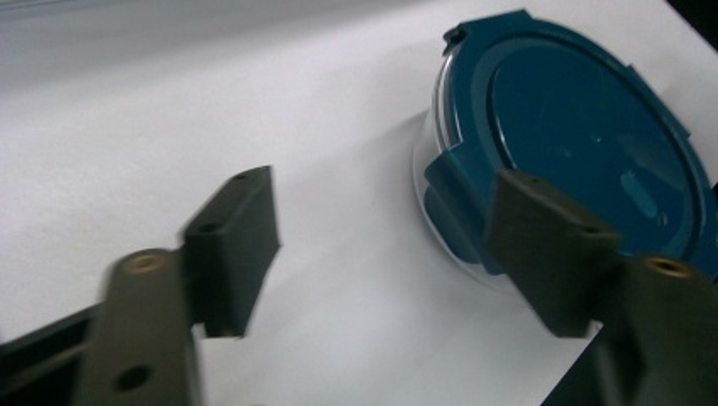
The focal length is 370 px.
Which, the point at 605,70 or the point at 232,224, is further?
the point at 605,70

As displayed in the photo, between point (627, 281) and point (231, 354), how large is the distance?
135 mm

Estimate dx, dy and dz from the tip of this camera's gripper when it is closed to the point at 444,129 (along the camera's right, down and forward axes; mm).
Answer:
(29, -24, 36)

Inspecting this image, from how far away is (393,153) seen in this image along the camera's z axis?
212 mm

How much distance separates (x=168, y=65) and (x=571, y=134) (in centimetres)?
19.7

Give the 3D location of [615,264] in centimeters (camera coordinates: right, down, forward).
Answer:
(5.3, 1.3, 7.5)

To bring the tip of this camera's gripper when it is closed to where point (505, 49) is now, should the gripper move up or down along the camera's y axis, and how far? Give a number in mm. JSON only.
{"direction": "up", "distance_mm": 68}

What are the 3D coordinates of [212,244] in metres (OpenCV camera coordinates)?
(-0.029, 0.008, 0.074)

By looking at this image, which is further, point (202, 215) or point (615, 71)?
point (615, 71)

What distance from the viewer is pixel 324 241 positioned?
177 millimetres

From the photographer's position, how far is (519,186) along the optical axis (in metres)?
0.093

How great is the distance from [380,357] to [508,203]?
10.2 cm

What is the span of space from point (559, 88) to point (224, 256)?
6.69 inches

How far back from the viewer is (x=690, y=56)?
40.1 centimetres

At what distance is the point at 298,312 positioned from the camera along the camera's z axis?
16.1 centimetres

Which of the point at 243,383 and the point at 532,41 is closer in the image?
the point at 243,383

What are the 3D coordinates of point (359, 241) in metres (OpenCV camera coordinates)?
(0.000, 0.019, 0.184)

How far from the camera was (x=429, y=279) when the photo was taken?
0.620 ft

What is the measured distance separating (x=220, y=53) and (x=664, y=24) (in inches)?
19.05

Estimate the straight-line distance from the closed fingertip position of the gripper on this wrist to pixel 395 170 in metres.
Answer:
0.103

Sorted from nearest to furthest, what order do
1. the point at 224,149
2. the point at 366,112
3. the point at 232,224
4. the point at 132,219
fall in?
the point at 232,224
the point at 132,219
the point at 224,149
the point at 366,112

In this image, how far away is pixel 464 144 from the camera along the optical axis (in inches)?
5.32

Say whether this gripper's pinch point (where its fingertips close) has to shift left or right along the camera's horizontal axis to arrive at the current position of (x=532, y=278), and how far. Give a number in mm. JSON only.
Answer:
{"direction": "right", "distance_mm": 38}

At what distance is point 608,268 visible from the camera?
0.075 meters

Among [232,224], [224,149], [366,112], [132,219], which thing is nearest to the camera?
[232,224]

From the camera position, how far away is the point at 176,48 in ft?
0.625

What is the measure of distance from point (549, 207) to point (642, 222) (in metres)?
0.107
